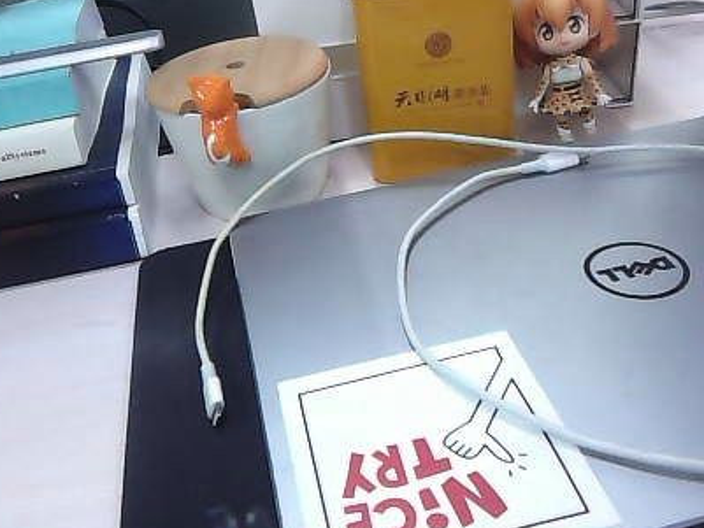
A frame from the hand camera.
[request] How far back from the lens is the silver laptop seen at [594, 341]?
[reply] 31 centimetres, roughly.
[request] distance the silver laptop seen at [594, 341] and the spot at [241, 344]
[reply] That's roughly 15 centimetres.
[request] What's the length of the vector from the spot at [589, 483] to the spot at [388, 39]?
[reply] 26 centimetres or so.
